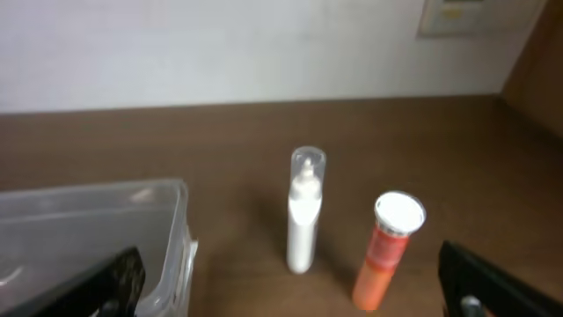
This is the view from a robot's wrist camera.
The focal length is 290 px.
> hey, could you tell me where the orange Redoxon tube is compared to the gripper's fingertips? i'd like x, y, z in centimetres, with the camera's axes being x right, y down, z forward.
(8.6, 0.3, 10.8)
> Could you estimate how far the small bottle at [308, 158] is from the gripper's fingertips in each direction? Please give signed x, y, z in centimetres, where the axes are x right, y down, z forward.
(2.6, -3.4, 15.7)
